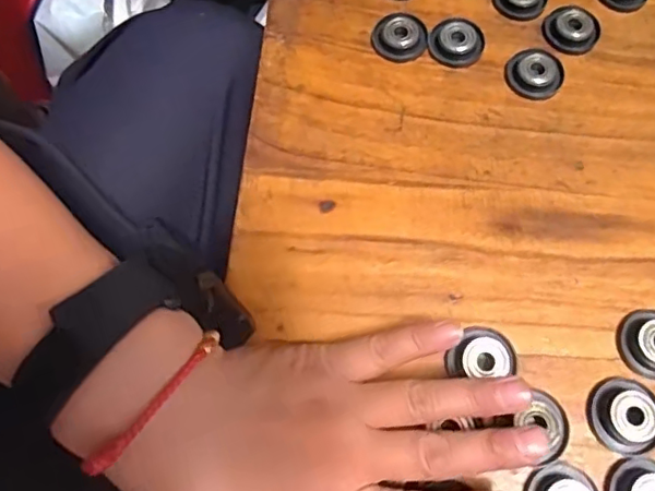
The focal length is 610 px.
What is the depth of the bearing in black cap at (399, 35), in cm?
36.6
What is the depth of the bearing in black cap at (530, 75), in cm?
35.8
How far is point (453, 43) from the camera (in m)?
0.36
